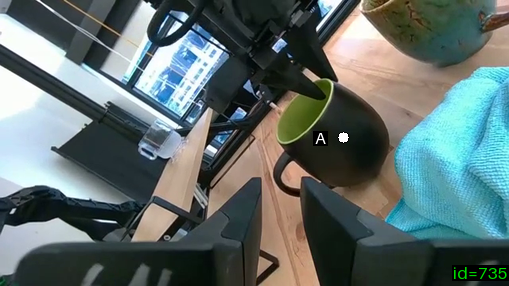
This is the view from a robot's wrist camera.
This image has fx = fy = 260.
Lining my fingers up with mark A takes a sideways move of 3 in to the right.
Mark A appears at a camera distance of 10 in.
